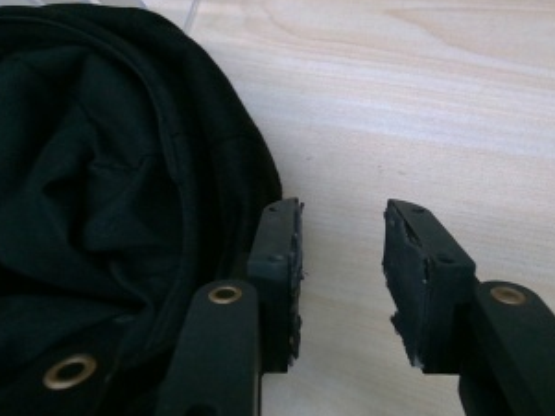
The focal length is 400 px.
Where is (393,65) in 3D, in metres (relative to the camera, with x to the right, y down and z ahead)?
(0.059, -0.072, 0.197)

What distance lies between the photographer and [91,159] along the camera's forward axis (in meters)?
0.165

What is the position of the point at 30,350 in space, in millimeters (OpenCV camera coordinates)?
(-89, 52, 151)

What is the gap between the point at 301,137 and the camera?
201 millimetres

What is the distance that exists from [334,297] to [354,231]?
3.1cm

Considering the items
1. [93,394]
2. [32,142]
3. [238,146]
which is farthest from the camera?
[32,142]

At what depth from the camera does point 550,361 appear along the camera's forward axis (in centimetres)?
5.2

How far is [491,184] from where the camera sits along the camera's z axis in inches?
6.75

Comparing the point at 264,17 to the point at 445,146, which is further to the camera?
the point at 264,17

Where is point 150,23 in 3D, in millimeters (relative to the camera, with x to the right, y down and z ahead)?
(-52, -76, 167)

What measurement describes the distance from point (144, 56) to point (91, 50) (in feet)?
0.102

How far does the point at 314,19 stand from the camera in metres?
0.216

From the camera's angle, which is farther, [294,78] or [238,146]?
[294,78]

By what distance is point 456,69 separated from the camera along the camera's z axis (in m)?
0.188

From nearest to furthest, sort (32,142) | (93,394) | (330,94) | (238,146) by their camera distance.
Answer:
1. (93,394)
2. (238,146)
3. (32,142)
4. (330,94)

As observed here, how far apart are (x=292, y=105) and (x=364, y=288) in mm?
98

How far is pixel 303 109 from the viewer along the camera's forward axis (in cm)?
20.4

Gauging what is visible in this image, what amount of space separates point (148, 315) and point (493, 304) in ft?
0.390

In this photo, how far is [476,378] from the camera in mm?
66

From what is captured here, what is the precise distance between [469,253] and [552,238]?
0.034 metres

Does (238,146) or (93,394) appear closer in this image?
(93,394)

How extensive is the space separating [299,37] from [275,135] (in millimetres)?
58

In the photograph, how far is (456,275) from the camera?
7.0 centimetres
